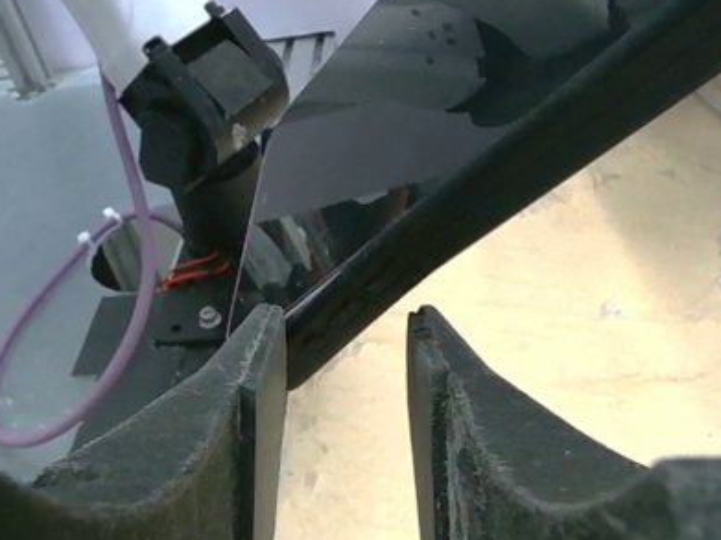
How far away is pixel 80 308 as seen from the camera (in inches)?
20.16

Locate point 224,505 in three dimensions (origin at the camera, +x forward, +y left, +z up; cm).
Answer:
(7.7, 1.3, -2.2)

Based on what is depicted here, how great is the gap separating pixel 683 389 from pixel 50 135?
1.801 feet

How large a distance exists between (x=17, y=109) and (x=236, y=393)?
0.728 metres

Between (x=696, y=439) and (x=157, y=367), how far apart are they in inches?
11.25

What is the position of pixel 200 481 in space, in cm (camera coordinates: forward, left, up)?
(7.2, 1.4, -1.9)

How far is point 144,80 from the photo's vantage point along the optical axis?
1.397 feet

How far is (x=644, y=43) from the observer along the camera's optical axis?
8.8cm

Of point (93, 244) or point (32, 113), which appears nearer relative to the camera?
point (93, 244)

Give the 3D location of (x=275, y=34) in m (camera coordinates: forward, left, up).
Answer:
(0.761, 0.082, 0.227)

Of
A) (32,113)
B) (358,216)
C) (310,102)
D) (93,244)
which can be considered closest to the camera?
(358,216)

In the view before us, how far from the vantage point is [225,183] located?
474mm

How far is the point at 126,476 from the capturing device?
0.236 feet

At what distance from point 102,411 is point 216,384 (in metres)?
0.365

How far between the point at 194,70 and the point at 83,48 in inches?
15.35

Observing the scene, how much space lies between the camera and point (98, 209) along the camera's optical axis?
59.4 cm

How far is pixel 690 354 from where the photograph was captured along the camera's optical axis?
16.22 inches

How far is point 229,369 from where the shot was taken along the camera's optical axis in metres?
0.109

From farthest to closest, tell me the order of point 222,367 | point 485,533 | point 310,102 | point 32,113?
point 32,113 > point 310,102 > point 222,367 > point 485,533

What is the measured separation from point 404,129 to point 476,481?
7.5 centimetres

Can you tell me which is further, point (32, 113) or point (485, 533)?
point (32, 113)

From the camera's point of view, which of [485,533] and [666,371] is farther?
[666,371]

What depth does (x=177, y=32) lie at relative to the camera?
1.403ft
